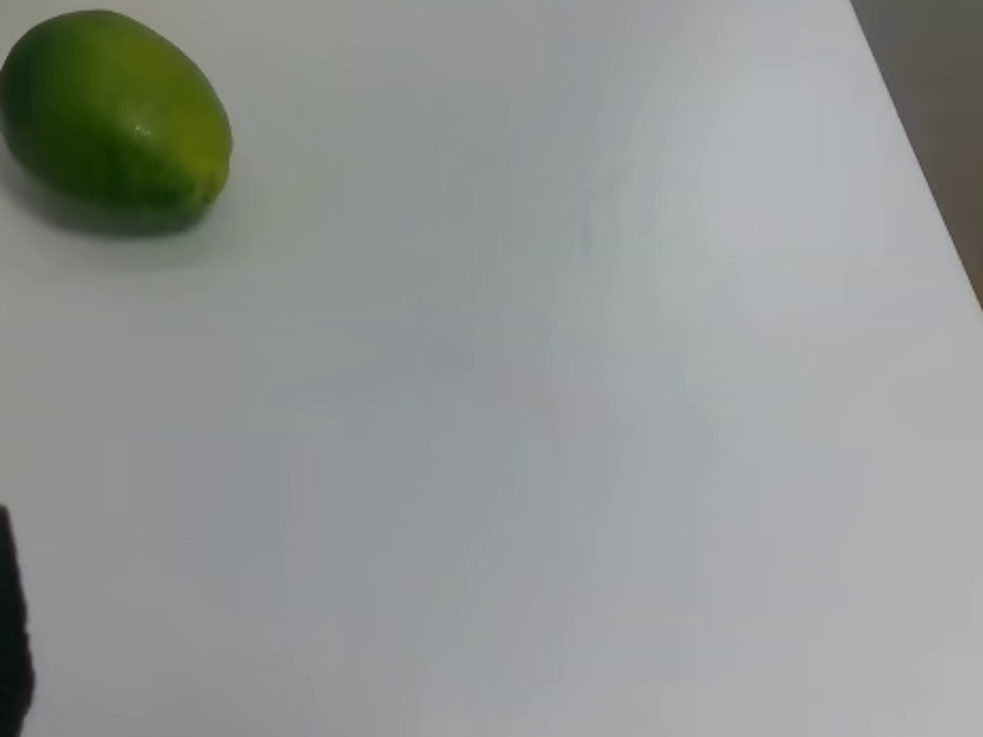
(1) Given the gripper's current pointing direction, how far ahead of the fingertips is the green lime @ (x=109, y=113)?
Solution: around 31 cm
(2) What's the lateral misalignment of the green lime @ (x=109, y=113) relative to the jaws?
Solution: left: 13 cm
